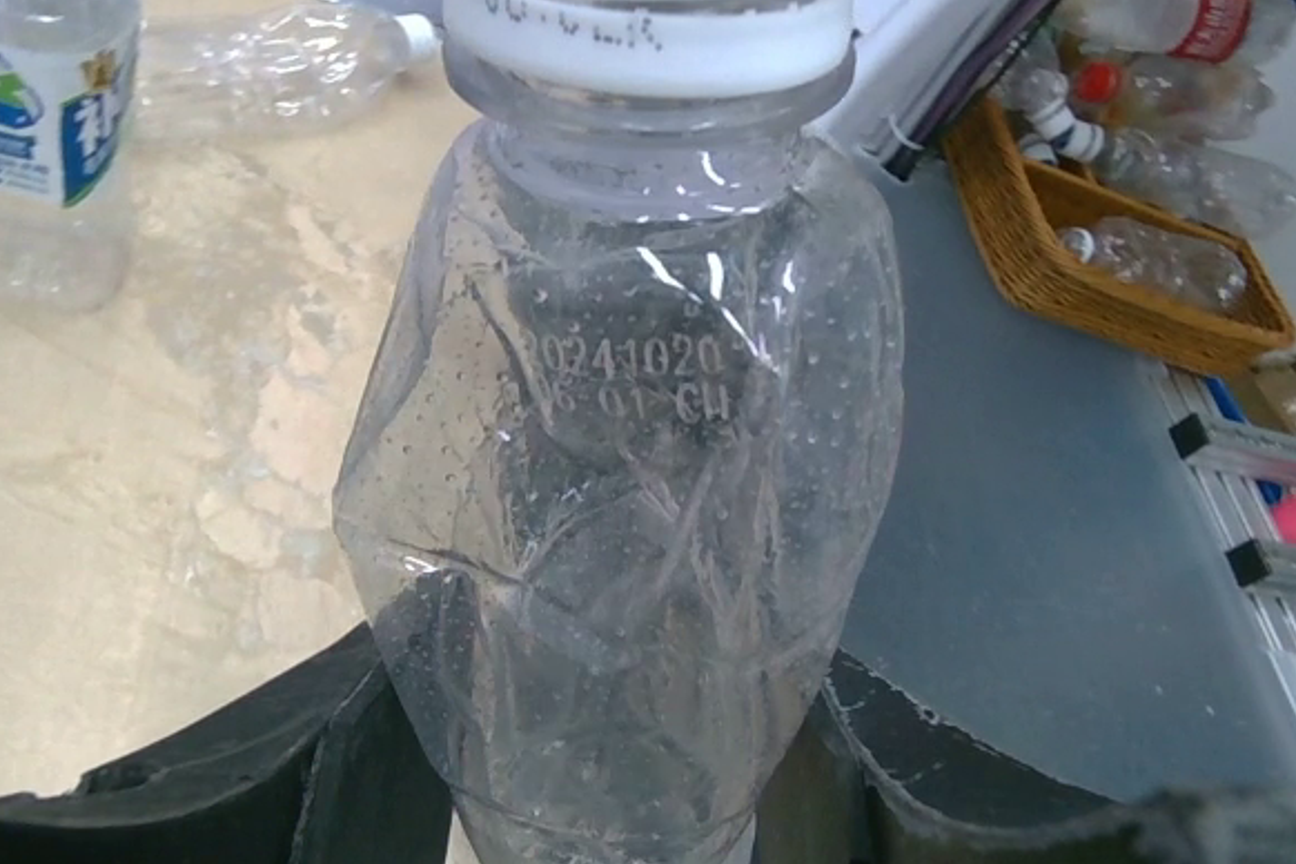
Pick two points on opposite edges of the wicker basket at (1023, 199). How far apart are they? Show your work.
Physical size ~ 30.5 cm
Edge pixels: (954, 177), (1271, 350)
Size in pixels = sqrt((1271 - 954)**2 + (350 - 177)**2) = 361 px
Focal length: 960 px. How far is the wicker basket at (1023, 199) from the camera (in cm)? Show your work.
Distance = focal length * physical size / size in pixels = 960 * 30.5 / 361 = 81.1 cm
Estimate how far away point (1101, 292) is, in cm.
75.1
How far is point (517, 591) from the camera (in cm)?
8.4
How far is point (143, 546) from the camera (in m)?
0.389
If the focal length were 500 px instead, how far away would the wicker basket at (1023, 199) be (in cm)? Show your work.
Distance = focal length * physical size / size in pixels = 500 * 30.5 / 361 = 42.2 cm
